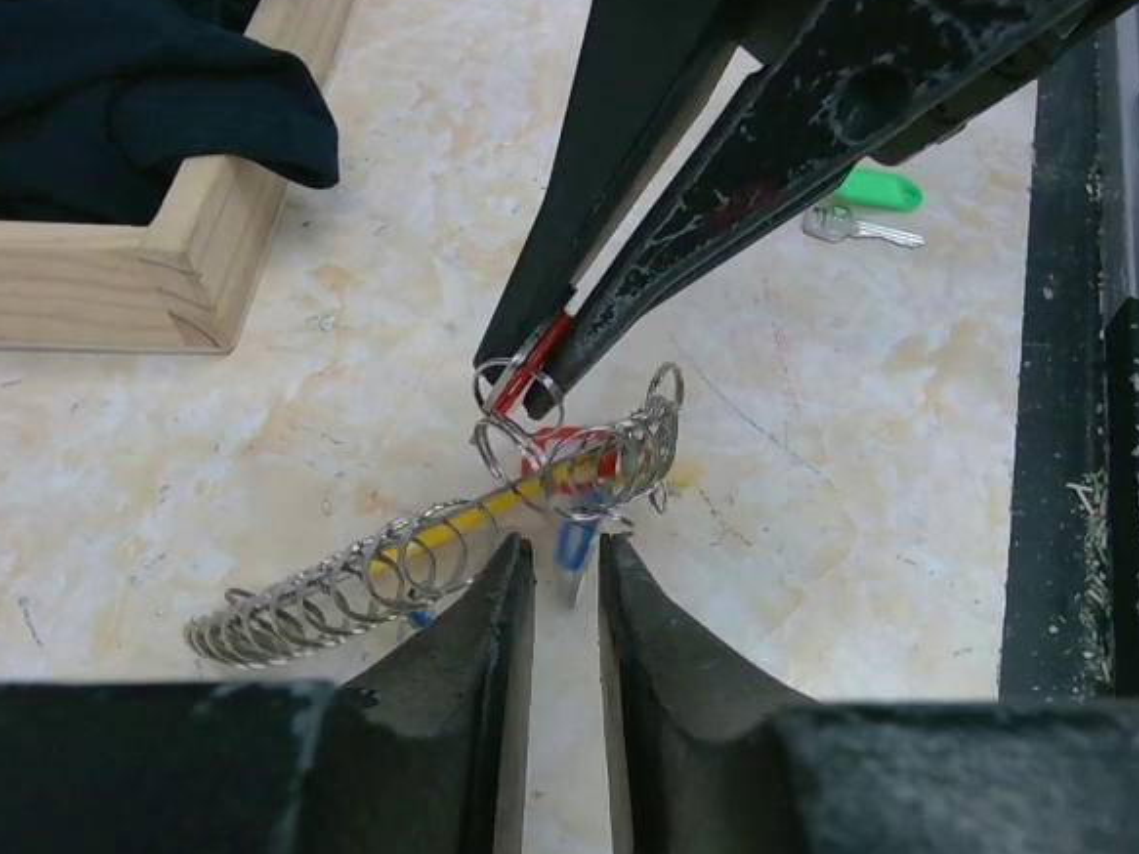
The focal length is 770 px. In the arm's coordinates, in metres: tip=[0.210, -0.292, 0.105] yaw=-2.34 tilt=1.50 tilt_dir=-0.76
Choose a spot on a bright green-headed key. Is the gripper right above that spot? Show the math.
Bright green-headed key: at (870, 190)
Where the gripper would land: (579, 707)
Gap right in the picture ≈ 0.134 m
Gap up in the picture ≈ 0.234 m
Picture right, in the arm's axes = (cos(yaw), sin(yaw)) = (cos(-2.34), sin(-2.34)) = (-0.696, -0.718)
Picture up, in the arm's axes = (-sin(yaw), cos(yaw)) = (0.718, -0.696)
Move = gap right * picture right + gap up * picture up = 0.134 * (-0.696, -0.718) + 0.234 * (0.718, -0.696) = (0.075, -0.259) m
Goal = tip + move = (0.210, -0.292) + (0.075, -0.259) = (0.285, -0.551) m
Length of the move = sqrt(0.075^2 + (-0.259)^2) = 0.270 m
Lined up (within 0.02 m)? 0.270 >= 0.02, so no
